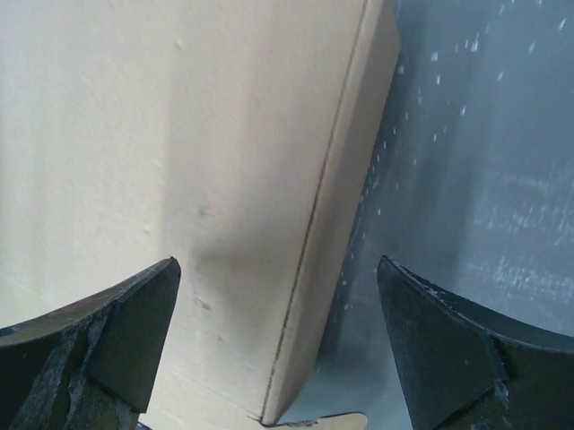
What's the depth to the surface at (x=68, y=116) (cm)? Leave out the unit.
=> 17.9
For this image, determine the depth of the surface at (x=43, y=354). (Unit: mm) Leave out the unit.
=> 65
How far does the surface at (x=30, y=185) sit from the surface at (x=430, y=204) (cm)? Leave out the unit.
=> 21.7
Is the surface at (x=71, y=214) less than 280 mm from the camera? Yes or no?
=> Yes.
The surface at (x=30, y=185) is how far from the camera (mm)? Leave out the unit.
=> 196
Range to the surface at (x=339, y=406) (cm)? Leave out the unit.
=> 20.6
